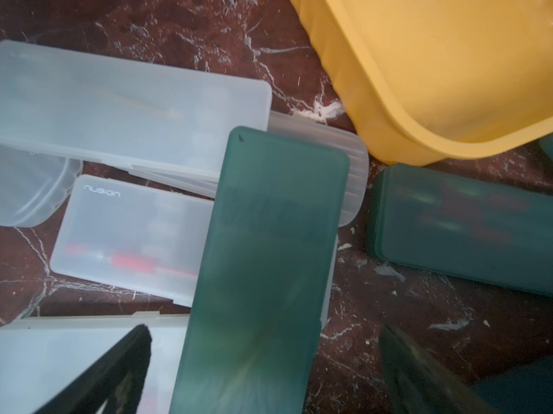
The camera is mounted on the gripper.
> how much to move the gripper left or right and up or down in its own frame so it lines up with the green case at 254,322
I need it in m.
0.006 meters to the left and 0.022 meters down
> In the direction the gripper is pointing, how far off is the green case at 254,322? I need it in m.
0.023 meters
